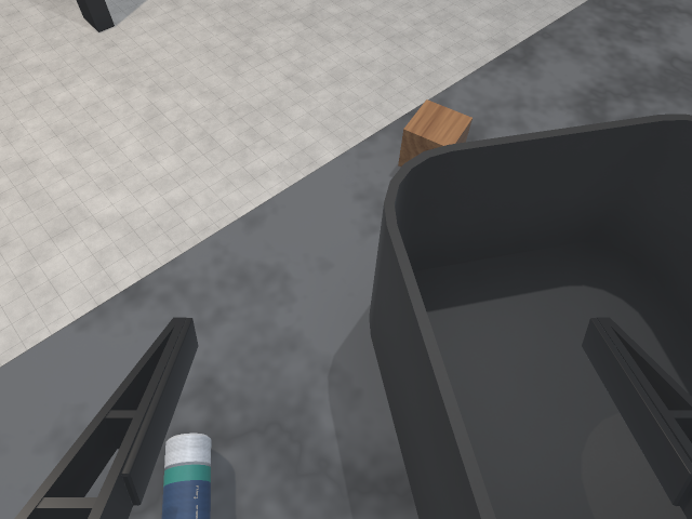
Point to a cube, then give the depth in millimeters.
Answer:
[433,130], 245 millimeters

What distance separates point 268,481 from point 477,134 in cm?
20.2

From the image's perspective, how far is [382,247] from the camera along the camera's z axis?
6.41 inches

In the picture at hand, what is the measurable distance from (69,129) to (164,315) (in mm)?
1253

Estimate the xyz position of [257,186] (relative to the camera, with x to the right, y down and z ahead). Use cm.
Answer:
(-20.1, -16.7, 117.3)

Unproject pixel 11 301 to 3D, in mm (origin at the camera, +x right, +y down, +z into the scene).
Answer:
(-651, 81, 1000)

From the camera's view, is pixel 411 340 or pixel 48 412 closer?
pixel 411 340

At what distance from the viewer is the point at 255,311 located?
21.8cm

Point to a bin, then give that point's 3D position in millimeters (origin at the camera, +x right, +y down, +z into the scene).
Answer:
[527,311], at (77, 22, 218)

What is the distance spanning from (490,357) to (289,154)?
1083mm

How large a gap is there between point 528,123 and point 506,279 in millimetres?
107

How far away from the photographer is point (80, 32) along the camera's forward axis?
58.03 inches

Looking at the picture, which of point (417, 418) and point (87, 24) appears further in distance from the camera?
point (87, 24)

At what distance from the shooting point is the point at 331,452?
0.616 ft

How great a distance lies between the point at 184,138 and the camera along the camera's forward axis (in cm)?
125.1

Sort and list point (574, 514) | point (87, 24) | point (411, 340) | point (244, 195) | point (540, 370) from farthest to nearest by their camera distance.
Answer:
point (87, 24), point (244, 195), point (540, 370), point (574, 514), point (411, 340)

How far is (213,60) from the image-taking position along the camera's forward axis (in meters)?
1.420

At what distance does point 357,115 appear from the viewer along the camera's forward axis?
4.300ft

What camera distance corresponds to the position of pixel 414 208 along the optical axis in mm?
184
